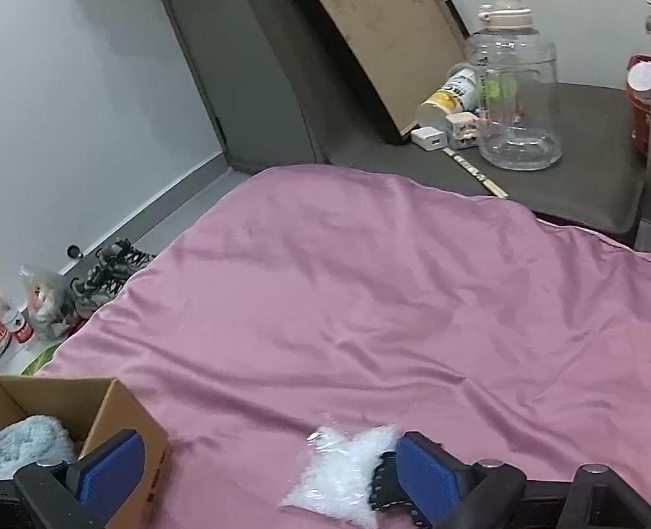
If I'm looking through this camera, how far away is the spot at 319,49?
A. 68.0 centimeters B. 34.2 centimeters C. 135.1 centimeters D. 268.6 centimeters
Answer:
A
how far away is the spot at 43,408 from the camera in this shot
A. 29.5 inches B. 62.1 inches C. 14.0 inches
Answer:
C
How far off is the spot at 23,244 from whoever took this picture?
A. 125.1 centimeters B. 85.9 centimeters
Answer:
A
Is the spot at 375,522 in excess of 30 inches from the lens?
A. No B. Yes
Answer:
A
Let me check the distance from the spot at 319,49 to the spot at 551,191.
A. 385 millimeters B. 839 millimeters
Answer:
A
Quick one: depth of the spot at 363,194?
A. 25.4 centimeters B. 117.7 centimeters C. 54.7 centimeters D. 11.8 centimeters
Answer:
C
